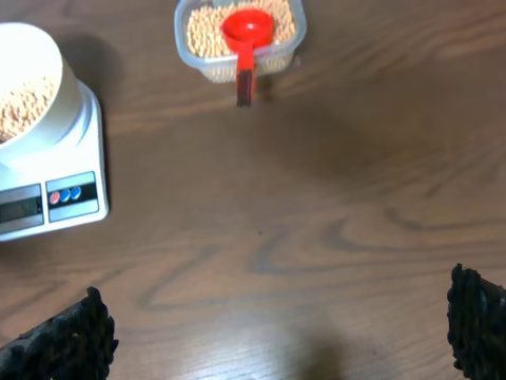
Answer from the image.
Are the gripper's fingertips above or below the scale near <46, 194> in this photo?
below
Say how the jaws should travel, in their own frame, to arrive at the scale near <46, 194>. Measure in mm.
284mm to the left, 116mm down, 317mm forward
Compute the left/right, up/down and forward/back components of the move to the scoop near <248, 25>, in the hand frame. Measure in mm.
27mm to the left, 79mm up, 399mm forward
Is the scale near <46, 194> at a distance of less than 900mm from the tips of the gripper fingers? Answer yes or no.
yes
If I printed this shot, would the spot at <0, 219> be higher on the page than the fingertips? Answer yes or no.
yes
